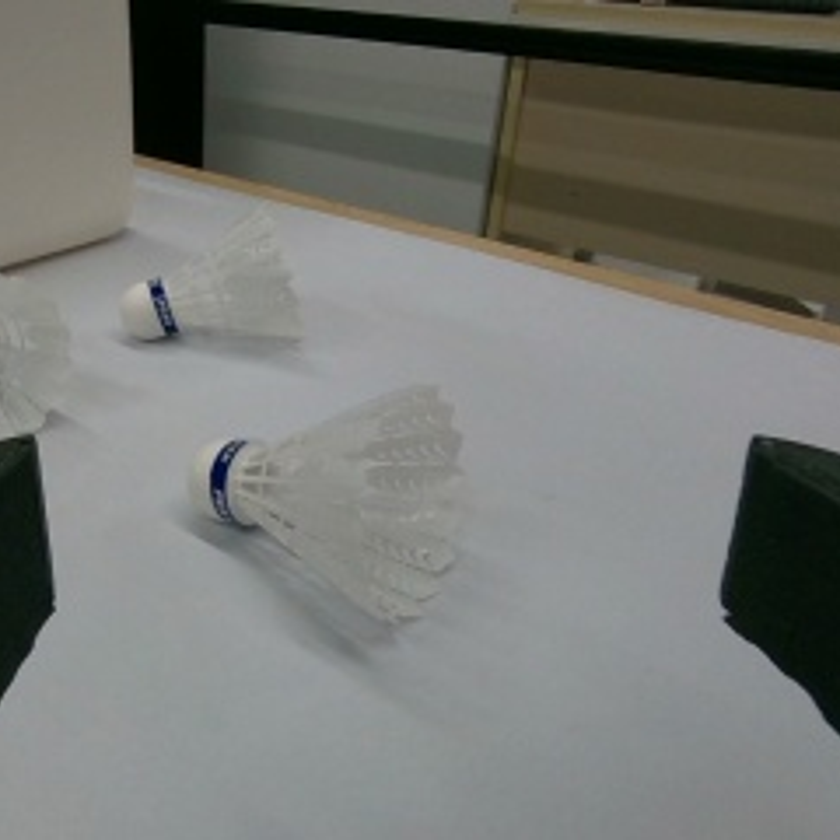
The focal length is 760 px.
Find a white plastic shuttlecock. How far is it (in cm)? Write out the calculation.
Pixel: (348, 488)
Opposite edges: (314, 428), (365, 611)
Span in pixels = sqrt((365 - 314)^2 + (611 - 428)^2) = 190 px
Actual span: about 5.1 cm
Distance from the camera = focal length * actual span / span in pixels = 760 * 5.1 / 190 = 20.4 cm
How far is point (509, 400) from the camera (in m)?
0.316
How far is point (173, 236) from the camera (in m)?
0.484
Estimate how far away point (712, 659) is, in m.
0.198
